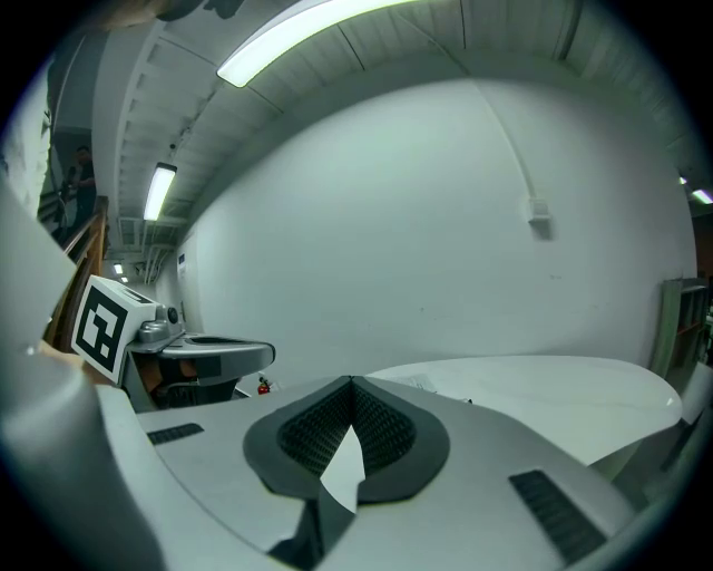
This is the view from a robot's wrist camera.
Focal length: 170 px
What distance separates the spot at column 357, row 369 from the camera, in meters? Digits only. 0.840
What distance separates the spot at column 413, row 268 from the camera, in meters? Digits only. 0.682
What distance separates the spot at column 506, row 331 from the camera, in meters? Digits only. 0.540
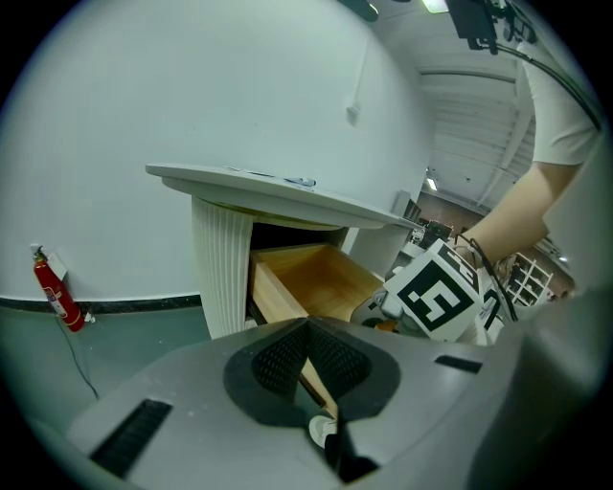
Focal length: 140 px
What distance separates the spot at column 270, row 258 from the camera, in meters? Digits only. 0.277
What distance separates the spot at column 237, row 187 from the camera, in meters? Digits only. 0.086
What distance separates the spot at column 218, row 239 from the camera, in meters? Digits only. 0.206
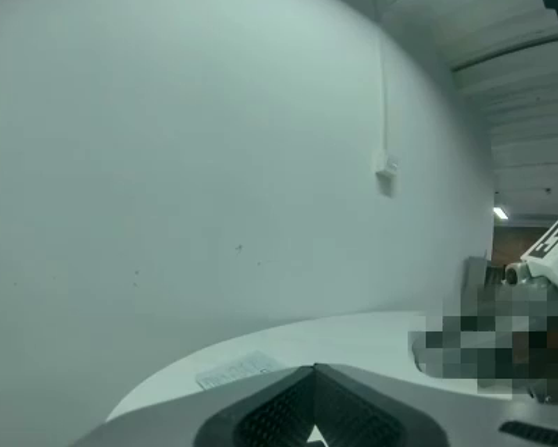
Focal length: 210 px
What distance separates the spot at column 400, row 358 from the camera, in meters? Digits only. 0.360
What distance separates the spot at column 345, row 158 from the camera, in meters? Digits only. 0.708
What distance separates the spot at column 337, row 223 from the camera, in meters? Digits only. 0.679
